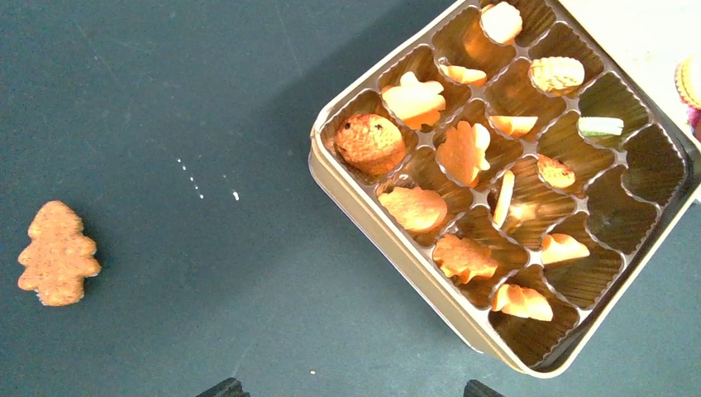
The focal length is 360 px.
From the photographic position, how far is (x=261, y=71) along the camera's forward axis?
0.240 meters

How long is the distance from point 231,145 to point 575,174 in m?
0.217

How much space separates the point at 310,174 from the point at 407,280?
0.092 meters

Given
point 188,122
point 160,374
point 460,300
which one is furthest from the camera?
point 188,122

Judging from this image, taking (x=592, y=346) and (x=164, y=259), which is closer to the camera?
(x=164, y=259)

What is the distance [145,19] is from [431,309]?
26.5 centimetres

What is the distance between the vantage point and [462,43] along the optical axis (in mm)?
230

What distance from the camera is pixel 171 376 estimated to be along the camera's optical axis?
7.90 inches

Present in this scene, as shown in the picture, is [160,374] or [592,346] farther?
[592,346]

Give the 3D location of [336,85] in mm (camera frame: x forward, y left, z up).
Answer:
(246, 12, 79)

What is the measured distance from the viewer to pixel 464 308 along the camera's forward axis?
0.175 m

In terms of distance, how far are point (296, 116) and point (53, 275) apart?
0.163m

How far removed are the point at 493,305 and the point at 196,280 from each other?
6.68 inches

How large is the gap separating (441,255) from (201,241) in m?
0.142

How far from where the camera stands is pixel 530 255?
188 millimetres

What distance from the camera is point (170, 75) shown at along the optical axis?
9.05 inches

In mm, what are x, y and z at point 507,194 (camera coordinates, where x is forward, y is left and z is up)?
(204, -88, 4)

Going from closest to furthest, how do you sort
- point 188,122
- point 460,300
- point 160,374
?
1. point 460,300
2. point 160,374
3. point 188,122

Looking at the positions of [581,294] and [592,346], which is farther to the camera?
[592,346]

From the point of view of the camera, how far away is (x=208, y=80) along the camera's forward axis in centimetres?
23.3

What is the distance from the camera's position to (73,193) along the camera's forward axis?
209mm

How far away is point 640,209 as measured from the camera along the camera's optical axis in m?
0.218

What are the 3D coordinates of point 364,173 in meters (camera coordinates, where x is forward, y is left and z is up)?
(0.223, -0.007, 0.017)
